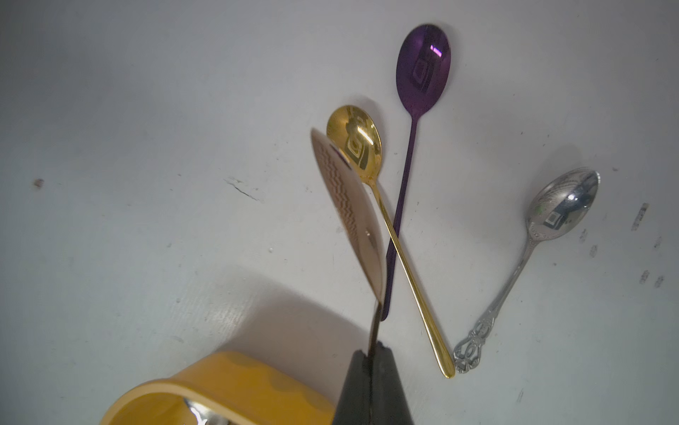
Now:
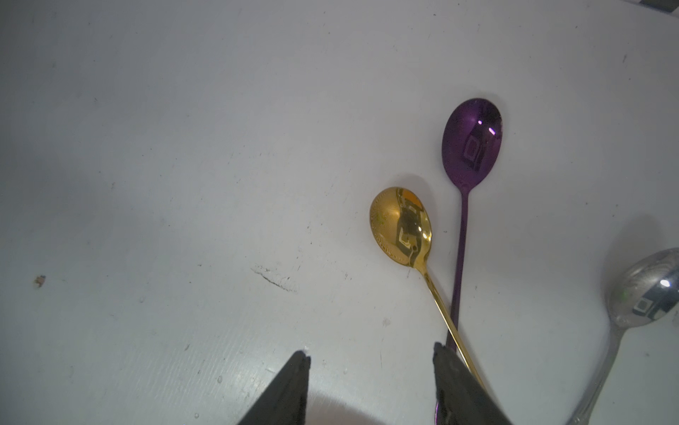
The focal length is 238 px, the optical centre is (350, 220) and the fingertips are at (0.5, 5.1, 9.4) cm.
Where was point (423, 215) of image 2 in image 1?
[372, 128]
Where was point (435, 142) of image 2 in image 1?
[390, 68]
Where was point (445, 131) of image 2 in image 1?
[399, 57]
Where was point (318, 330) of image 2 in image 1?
[281, 234]
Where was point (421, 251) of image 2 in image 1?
[369, 163]
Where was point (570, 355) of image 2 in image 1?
[490, 262]
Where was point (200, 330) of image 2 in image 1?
[180, 231]
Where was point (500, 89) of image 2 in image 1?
[456, 20]
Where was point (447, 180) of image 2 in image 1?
[401, 106]
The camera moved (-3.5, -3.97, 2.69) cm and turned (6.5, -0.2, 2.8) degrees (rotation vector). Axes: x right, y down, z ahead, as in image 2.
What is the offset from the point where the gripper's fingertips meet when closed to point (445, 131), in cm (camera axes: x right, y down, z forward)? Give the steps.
In image 1: (399, 57)
Lens distortion: small
Without the rotation = (399, 57) rotated by (-6.5, 0.2, -2.8) degrees = (390, 92)
Shift in x = 390 - 445 = -55 px
Pixels from centre = 390 - 350 = 40 px
Depth = (focal length * move right - pixels from centre * move ahead) / shift = (238 * (-3.5) - 40 * 2.69) / (-55) = (-833 - 107.6) / (-55) = -940.6 / (-55) = 17.1 cm
Right of the camera ≈ 6.8 cm
Down from the camera ≈ -5.9 cm
Offset = (right, down, depth) - fingertips = (6.8, -5.9, 17.1) - (0.5, 5.1, 9.4) = (6.3, -11.0, 7.7) cm
Is that point where the fingertips would close? no
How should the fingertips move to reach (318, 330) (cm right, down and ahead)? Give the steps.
In image 1: (281, 234)
Lens distortion: small, but non-square pixels can throw off triangulation
Depth ≈ 18.1 cm
Right of the camera ≈ -2.5 cm
Down from the camera ≈ 7.8 cm
Offset = (right, down, depth) - fingertips = (-2.5, 7.8, 18.1) - (0.5, 5.1, 9.4) = (-3.0, 2.7, 8.7) cm
Is that point where the fingertips would close? no
